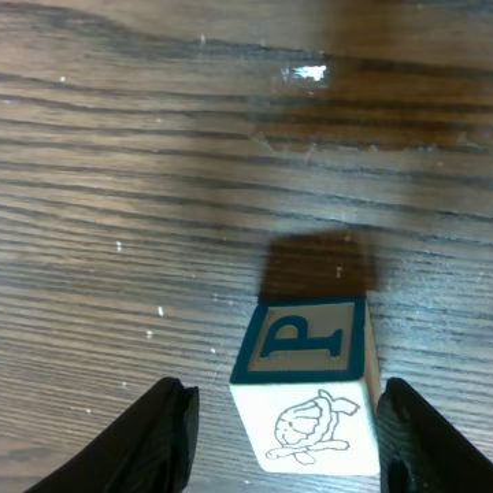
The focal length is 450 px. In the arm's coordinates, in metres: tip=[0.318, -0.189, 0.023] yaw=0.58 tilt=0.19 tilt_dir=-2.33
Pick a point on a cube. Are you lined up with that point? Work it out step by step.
Cube: pixel (304, 378)
Spot straight below the gripper: (267, 403)
Offset right in the picture ≈ 0.007 m
Offset up in the picture ≈ 0.006 m
Picture right, in the arm's axes = (cos(yaw), sin(yaw)) = (cos(0.58), sin(0.58)) = (0.836, 0.548)
Picture up, in the arm's axes = (-sin(yaw), cos(yaw)) = (-0.548, 0.836)
Move = offset right · picture right + offset up · picture up = 0.007 · (0.836, 0.548) + 0.006 · (-0.548, 0.836) = (0.003, 0.009) m
Goal = tip + move = (0.318, -0.189) + (0.003, 0.009) = (0.321, -0.180) m
Distance to move = √(0.003² + 0.009²) = 0.009 m
Lined up (within 0.02 m)? 0.009 < 0.02, so yes
